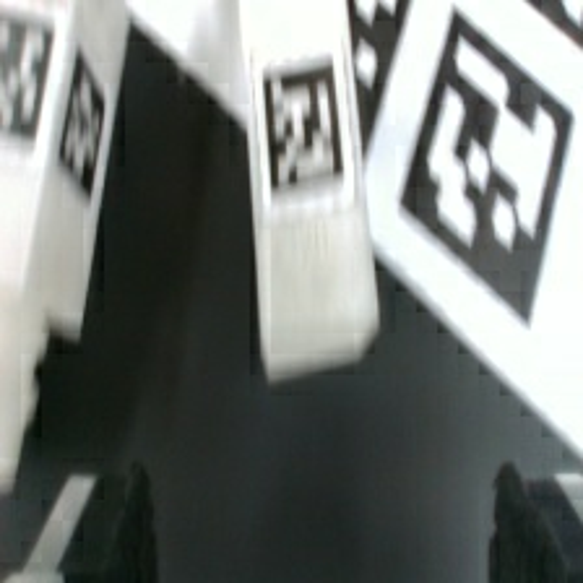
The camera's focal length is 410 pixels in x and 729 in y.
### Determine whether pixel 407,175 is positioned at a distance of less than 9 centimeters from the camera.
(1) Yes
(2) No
(2) No

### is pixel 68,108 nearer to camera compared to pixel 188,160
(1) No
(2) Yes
(2) Yes

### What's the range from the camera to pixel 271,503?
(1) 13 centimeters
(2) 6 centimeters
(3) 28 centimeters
(1) 13 centimeters

